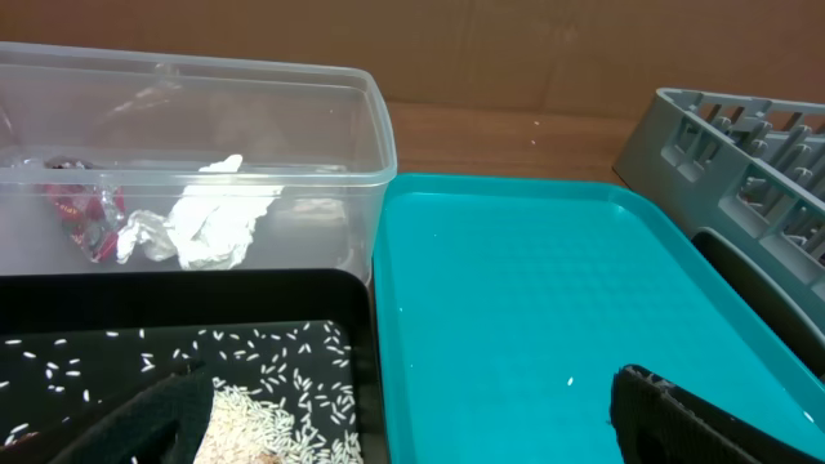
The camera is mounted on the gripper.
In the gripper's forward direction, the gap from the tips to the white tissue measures 15.8 centimeters.
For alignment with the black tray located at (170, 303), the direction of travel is left.
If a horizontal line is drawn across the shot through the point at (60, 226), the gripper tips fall below it.
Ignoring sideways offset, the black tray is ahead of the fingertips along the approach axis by 13.9 centimeters.
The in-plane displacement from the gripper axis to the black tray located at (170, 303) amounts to 14.9 centimeters left and 7.9 centimeters down.
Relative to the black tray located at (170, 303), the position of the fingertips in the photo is lower.
